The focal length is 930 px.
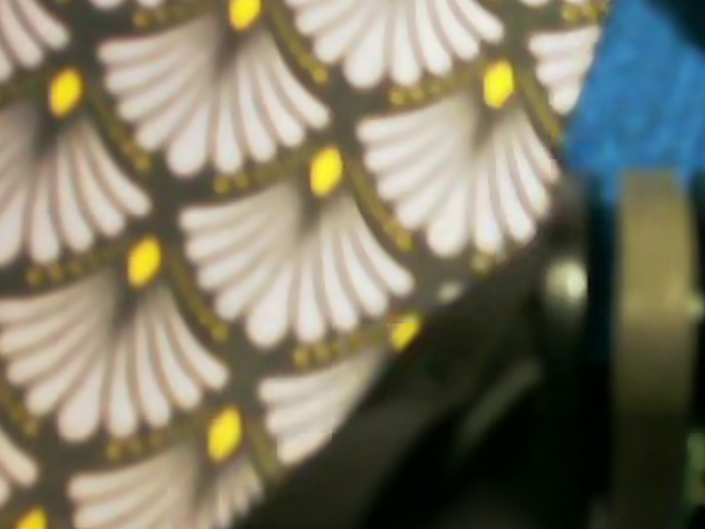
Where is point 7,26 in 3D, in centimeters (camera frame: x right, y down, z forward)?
(-4.7, -3.4, 15.3)

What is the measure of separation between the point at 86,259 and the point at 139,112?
0.073ft

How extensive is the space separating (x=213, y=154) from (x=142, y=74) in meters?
0.016

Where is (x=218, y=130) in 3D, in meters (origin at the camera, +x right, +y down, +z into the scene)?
(-0.018, -0.019, 0.145)

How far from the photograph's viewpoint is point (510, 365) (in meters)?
0.086

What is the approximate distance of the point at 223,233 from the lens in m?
0.142

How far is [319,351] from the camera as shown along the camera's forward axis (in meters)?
0.136

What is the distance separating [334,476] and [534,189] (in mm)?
69

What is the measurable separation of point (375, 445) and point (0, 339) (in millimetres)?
85

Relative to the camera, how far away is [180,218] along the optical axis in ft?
0.472

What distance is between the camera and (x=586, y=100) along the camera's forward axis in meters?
0.131

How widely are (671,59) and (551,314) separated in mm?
58

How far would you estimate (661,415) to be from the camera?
0.091 metres

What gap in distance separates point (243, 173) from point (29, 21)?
0.125 ft

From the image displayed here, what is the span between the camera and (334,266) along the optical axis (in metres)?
0.138

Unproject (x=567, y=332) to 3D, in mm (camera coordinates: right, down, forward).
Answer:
(21, 7, 91)

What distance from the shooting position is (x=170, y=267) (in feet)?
0.470

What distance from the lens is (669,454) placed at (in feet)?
0.303
